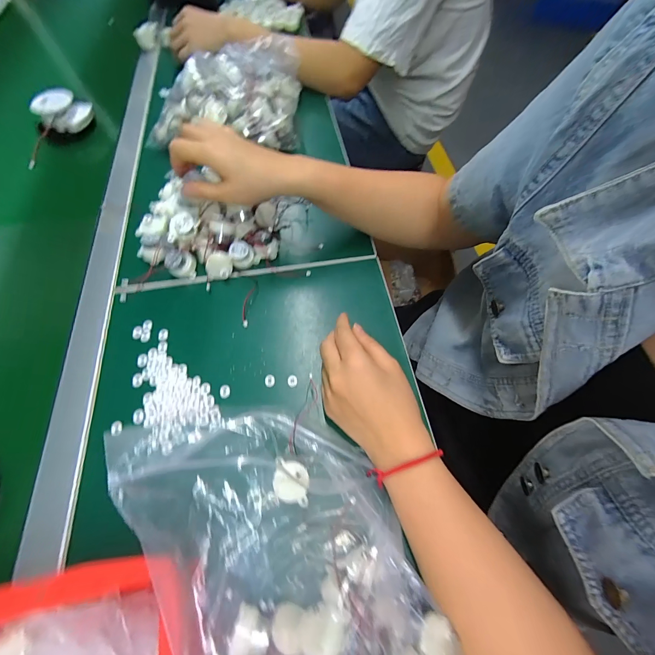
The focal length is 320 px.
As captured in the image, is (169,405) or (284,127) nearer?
(169,405)

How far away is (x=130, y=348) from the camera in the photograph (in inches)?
14.73

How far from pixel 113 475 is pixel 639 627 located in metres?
0.345

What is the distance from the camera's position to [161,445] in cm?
31.8

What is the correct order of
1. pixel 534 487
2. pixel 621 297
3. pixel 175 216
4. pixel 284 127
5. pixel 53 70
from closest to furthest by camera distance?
pixel 621 297
pixel 534 487
pixel 175 216
pixel 284 127
pixel 53 70

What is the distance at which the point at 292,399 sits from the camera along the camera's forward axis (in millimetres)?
342

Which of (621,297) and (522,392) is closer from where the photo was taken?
(621,297)

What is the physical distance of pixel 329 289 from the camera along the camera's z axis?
16.40 inches

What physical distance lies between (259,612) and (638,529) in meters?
0.267

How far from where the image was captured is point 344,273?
1.407ft

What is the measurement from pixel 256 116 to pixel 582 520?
597 mm

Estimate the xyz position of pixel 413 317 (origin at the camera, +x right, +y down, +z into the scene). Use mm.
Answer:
(153, -17, 566)

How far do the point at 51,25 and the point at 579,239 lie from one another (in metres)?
1.722

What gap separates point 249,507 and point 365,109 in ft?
3.008

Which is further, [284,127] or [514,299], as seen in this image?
[284,127]

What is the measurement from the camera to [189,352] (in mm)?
369

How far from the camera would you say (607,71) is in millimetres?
179

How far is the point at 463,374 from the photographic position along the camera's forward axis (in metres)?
0.406

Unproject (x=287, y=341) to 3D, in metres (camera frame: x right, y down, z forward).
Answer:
(-0.047, 0.016, 0.377)

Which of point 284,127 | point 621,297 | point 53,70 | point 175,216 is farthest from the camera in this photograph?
point 53,70

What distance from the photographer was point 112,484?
8.72 inches

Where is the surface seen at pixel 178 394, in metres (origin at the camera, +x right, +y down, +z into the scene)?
(-0.159, 0.071, 0.341)

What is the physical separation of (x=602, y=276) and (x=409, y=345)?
35.0 centimetres
